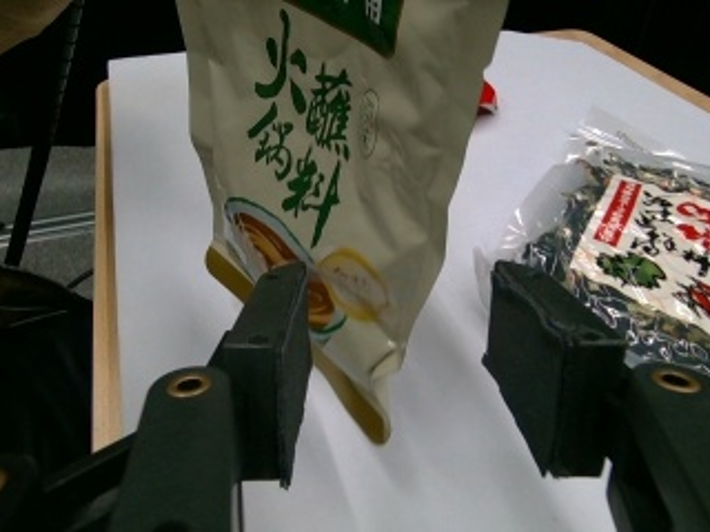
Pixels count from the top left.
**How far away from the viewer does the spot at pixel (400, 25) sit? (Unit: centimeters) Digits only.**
10.1

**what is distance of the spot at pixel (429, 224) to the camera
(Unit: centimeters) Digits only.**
11.6

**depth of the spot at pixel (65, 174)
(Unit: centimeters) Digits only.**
136.4

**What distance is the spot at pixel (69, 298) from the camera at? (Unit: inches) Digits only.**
14.1

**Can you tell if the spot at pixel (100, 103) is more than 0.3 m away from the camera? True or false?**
True.

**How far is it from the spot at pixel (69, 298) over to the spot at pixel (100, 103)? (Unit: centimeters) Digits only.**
16.9

